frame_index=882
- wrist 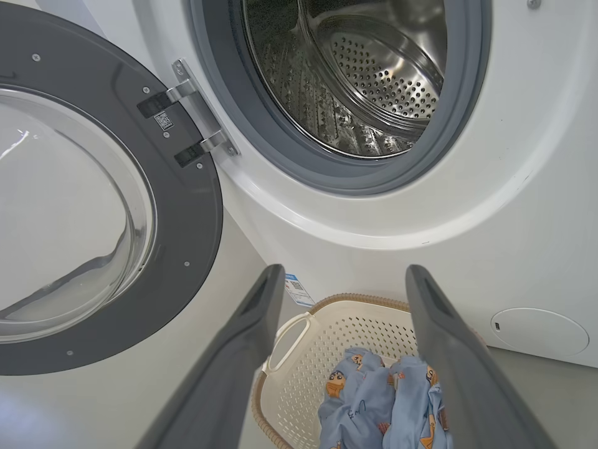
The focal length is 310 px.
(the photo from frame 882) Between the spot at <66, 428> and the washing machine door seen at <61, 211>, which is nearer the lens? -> The washing machine door seen at <61, 211>.
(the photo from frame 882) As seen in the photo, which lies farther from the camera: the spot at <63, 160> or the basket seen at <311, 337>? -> The basket seen at <311, 337>.
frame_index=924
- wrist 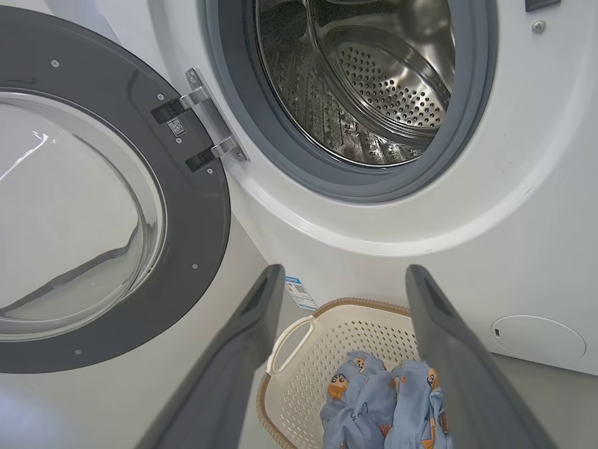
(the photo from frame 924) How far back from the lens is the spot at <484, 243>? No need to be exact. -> 292 mm.
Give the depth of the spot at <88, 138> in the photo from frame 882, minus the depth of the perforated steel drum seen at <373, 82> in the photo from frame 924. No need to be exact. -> -194 mm.
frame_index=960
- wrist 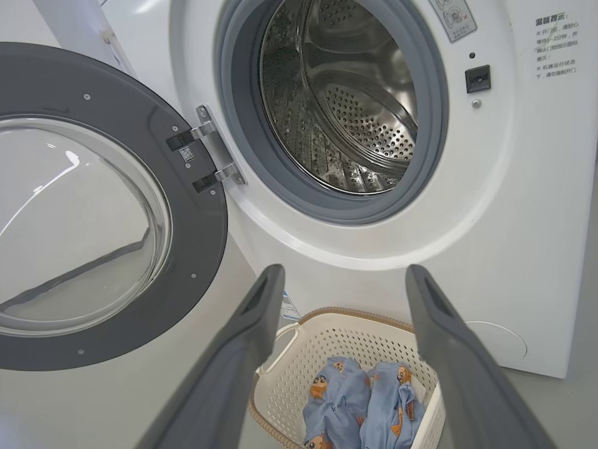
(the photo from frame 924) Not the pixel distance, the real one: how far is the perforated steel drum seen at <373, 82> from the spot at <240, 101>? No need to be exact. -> 288 mm.
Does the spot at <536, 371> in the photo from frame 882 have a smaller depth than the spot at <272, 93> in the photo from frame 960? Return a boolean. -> True
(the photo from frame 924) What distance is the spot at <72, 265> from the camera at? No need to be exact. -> 383 mm.
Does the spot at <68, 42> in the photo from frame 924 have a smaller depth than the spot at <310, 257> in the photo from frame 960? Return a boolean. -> True
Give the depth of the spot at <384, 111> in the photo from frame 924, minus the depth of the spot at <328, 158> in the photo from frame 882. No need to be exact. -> 175 mm.
